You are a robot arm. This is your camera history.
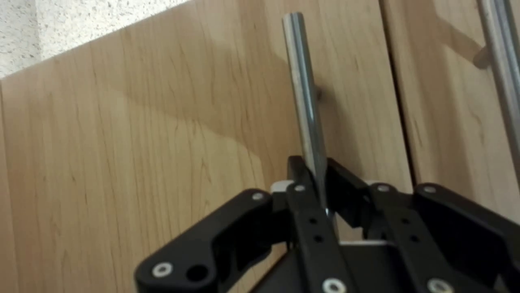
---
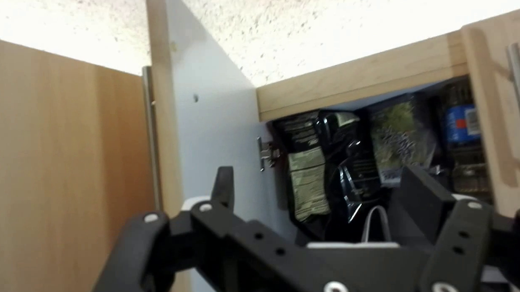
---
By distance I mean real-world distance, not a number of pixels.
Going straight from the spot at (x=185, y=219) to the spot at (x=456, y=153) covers fifty-two centimetres.
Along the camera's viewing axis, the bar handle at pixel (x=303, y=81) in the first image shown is sixteen centimetres out.
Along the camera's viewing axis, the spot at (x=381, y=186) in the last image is fifty-seven centimetres out.
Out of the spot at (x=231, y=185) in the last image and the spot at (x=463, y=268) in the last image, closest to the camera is the spot at (x=463, y=268) in the last image.
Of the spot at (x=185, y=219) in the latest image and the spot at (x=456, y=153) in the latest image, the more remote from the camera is the spot at (x=456, y=153) in the latest image.
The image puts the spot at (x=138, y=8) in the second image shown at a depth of eighty-nine centimetres.
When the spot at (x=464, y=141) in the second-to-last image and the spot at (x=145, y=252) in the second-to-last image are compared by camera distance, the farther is the spot at (x=145, y=252) in the second-to-last image.
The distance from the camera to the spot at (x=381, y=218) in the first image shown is ten centimetres.
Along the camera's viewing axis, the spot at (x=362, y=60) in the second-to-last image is nineteen centimetres out.
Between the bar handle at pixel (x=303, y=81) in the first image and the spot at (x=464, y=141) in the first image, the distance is ten centimetres.
